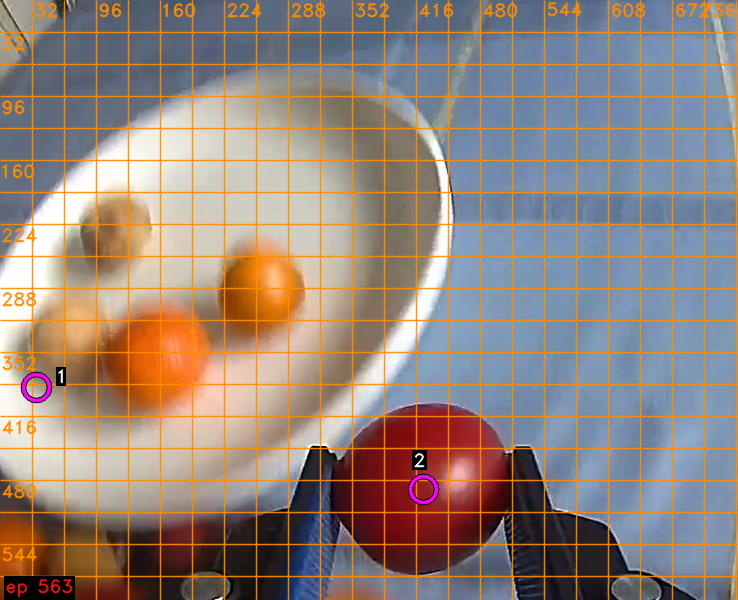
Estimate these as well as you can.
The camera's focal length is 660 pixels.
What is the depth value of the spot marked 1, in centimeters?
approx. 30.7 centimetres
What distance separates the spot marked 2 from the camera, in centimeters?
approx. 10.8 centimetres
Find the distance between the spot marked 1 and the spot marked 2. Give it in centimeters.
approx. 27.1 centimetres
